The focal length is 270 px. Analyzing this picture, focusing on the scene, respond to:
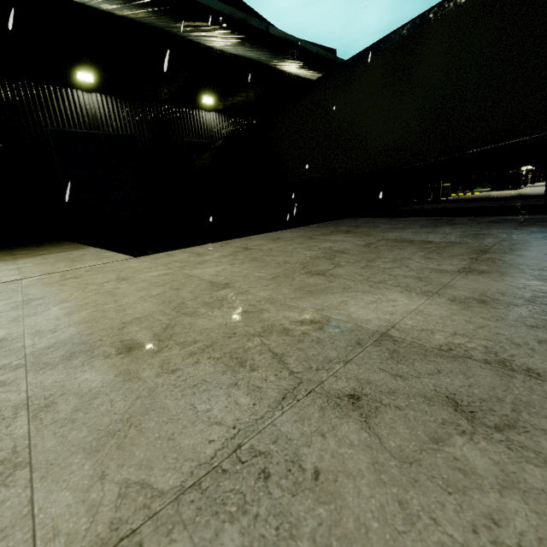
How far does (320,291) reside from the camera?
1904 millimetres

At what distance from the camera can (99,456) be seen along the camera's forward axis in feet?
2.45

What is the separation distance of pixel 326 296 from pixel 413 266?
1000mm

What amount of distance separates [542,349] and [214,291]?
1.83 metres

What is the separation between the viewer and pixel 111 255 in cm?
432

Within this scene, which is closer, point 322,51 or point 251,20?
point 251,20

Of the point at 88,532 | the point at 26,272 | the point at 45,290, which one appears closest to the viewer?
the point at 88,532

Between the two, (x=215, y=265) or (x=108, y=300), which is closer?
(x=108, y=300)

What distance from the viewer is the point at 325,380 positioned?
98 cm

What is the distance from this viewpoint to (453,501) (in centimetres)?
57

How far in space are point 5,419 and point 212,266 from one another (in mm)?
2159

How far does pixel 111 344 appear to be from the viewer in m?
1.38

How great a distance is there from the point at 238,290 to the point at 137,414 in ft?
4.11

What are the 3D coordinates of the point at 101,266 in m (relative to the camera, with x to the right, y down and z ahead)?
(-2.25, -0.09, 3.57)

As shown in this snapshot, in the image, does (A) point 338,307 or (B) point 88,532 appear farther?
(A) point 338,307

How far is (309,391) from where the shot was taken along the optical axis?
36.4 inches

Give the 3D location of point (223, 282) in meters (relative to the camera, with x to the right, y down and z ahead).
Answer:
(-0.43, 0.08, 2.33)

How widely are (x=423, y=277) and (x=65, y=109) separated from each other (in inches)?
507

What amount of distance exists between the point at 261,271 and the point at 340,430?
74.9 inches

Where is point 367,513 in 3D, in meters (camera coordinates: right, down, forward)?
(0.19, 0.49, 0.56)

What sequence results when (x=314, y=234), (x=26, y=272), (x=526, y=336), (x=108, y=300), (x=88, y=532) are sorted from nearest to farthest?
(x=88, y=532) → (x=526, y=336) → (x=108, y=300) → (x=26, y=272) → (x=314, y=234)

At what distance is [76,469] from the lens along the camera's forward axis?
2.35 ft

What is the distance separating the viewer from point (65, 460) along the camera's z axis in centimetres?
75
